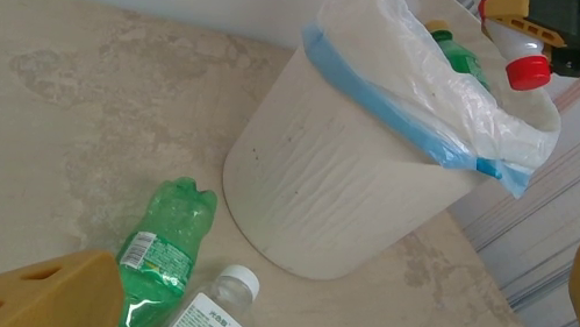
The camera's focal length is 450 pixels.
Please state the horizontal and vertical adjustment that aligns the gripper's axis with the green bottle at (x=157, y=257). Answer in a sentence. Aligning the claw with the green bottle at (x=157, y=257) in the gripper's frame takes 14.7 cm to the left and 20.1 cm down.
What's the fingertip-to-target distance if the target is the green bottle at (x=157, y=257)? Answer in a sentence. The distance separating the green bottle at (x=157, y=257) from the fingertips is 31.9 cm.
